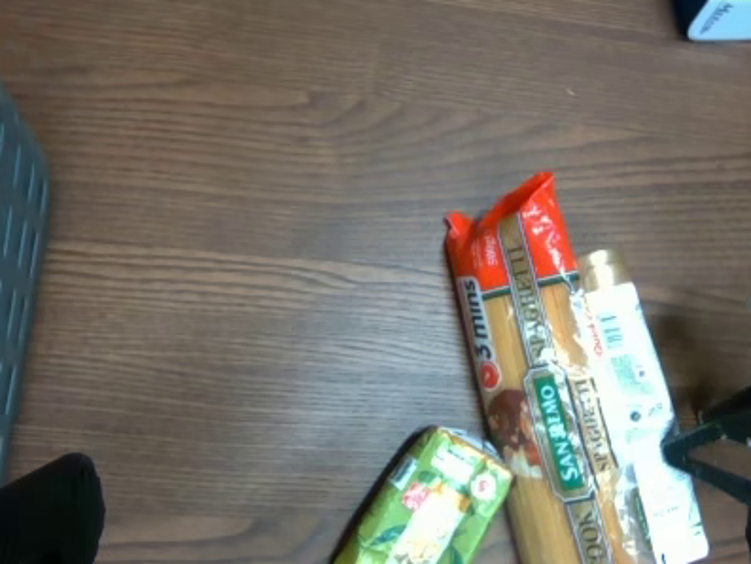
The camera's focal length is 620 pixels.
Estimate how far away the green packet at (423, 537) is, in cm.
35.6
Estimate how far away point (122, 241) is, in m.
0.394
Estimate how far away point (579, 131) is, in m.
0.471
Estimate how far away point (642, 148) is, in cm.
47.7
